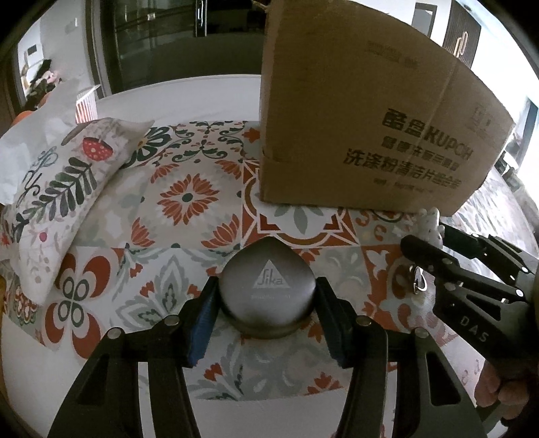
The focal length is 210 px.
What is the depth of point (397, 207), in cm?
16.4
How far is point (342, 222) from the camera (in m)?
0.163
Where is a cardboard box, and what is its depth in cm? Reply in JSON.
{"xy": [370, 111], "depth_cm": 9.3}
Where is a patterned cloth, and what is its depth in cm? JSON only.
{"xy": [189, 202], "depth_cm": 16.3}
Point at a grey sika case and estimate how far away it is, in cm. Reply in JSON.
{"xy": [268, 290], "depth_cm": 9.8}
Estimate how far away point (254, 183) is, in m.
0.179
